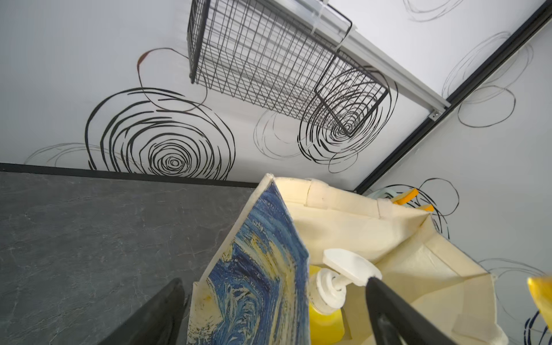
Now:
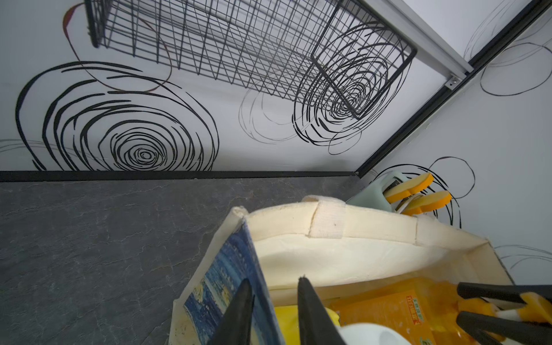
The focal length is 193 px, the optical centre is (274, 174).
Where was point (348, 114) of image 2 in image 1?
[345, 138]
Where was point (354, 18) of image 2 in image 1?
[346, 64]
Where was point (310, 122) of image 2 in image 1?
[312, 142]
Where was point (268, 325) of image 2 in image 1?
[288, 237]
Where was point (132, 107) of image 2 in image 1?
[172, 122]
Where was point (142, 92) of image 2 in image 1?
[181, 111]
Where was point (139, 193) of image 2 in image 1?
[168, 193]
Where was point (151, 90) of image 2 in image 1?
[189, 110]
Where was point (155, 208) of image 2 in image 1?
[180, 206]
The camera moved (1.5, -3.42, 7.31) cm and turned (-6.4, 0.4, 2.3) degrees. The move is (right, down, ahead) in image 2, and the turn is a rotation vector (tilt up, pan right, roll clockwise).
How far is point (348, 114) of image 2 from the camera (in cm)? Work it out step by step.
Same point in image 1: (345, 138)
Lens distortion: small
Corrected for the turn = (345, 138) rotated by (6.4, -0.4, -2.3) degrees = (343, 112)
Parallax in x = 343 − 348 = -5 px, too small to triangulate
Estimated depth ≈ 54.6 cm
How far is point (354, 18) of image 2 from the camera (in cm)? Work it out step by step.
Same point in image 1: (346, 64)
Lens distortion: small, but non-square pixels can throw off triangulation
Estimated depth ≈ 34.4 cm
